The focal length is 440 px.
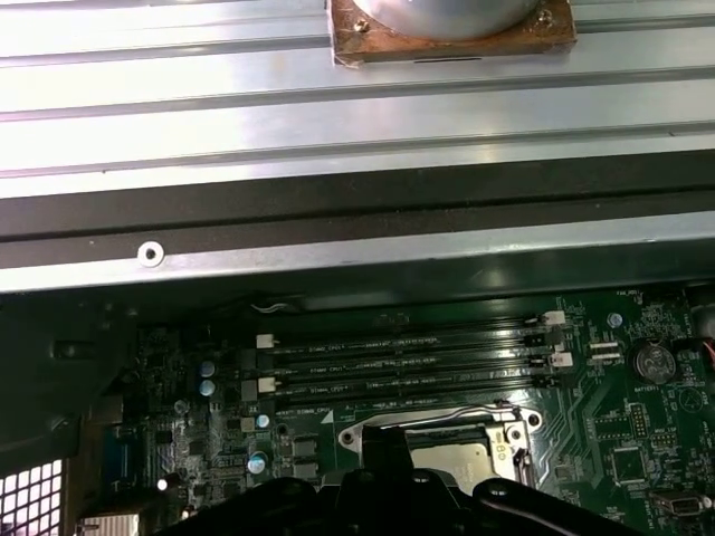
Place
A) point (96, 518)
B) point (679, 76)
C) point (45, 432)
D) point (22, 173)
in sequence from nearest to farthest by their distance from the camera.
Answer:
point (45, 432), point (96, 518), point (22, 173), point (679, 76)

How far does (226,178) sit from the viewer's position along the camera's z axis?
0.269 meters

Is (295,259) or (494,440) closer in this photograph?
(295,259)

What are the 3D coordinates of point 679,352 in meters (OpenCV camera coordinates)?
(0.170, 0.042, 0.231)

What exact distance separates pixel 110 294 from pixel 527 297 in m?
0.192

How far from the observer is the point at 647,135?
277 millimetres

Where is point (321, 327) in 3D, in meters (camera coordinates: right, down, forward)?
(-0.019, 0.028, 0.229)

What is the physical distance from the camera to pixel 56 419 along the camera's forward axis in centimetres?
15.1

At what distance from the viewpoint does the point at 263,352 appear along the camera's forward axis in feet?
0.724

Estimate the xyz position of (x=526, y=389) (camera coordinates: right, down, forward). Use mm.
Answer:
(86, 59, 224)

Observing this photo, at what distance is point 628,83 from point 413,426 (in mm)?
258

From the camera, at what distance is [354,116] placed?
0.910 ft

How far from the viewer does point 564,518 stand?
93 millimetres

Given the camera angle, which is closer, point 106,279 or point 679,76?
point 106,279

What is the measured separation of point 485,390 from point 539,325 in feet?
0.139

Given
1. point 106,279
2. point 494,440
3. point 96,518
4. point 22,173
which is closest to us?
point 106,279

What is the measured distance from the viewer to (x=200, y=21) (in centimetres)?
29.0

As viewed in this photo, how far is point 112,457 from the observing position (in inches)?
8.13

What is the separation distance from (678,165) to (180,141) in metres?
0.261

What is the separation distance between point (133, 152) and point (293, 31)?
0.129 metres

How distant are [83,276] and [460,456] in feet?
0.604

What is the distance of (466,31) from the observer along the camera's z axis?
27.3 centimetres

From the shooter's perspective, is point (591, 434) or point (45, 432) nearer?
point (45, 432)
